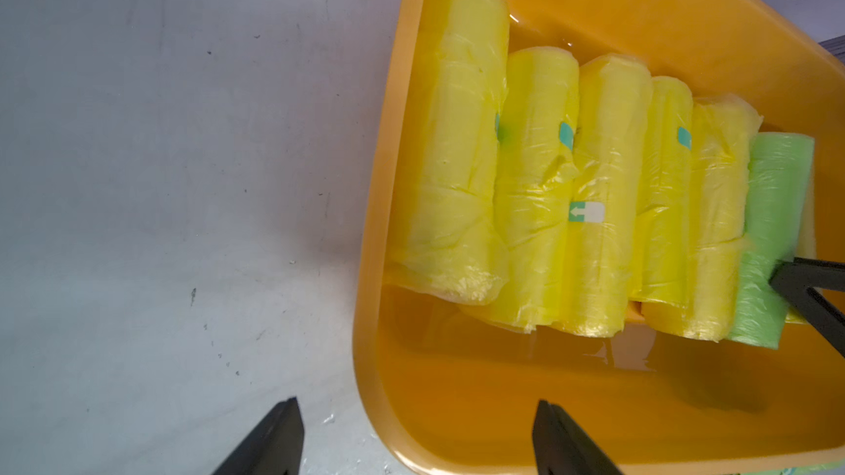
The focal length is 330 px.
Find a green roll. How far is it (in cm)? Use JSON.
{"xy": [779, 153], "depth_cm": 21.0}
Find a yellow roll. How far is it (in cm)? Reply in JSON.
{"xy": [446, 255], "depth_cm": 13.2}
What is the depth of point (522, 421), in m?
0.152
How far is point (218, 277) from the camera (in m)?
0.151
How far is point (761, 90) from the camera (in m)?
0.248
